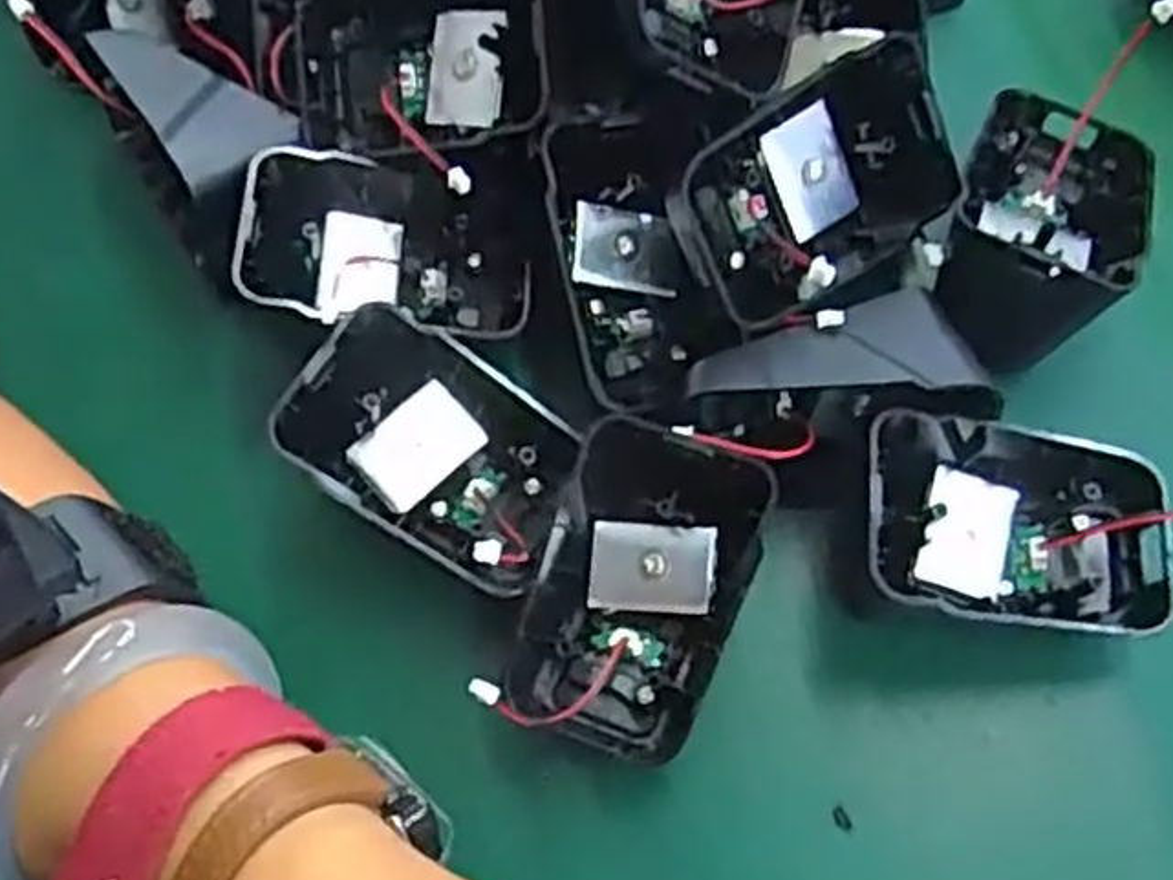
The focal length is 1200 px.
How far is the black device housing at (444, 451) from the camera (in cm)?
27.9
